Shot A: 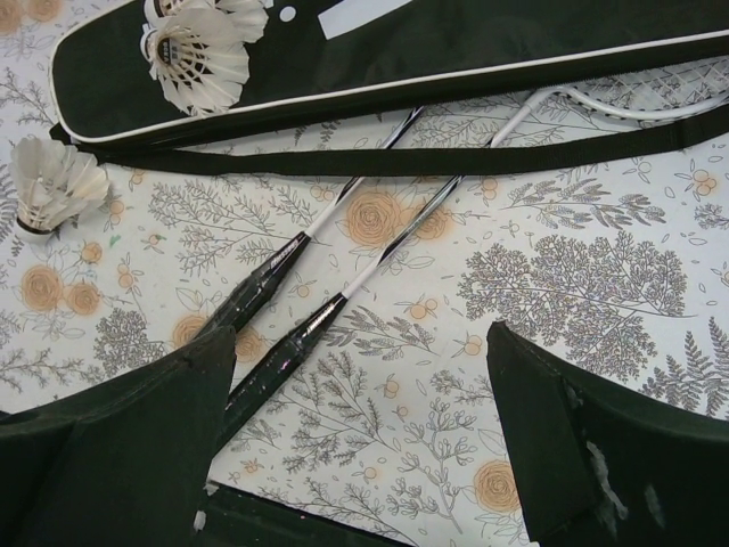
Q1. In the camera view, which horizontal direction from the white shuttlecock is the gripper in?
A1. Right

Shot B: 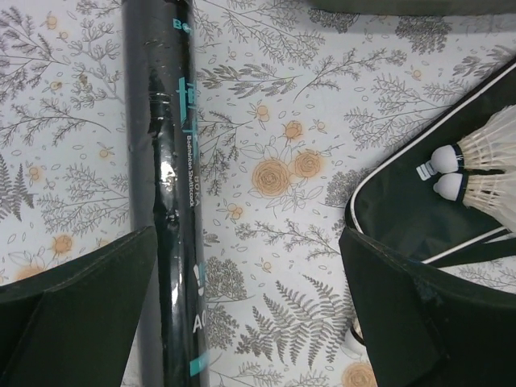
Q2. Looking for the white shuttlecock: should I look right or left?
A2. Right

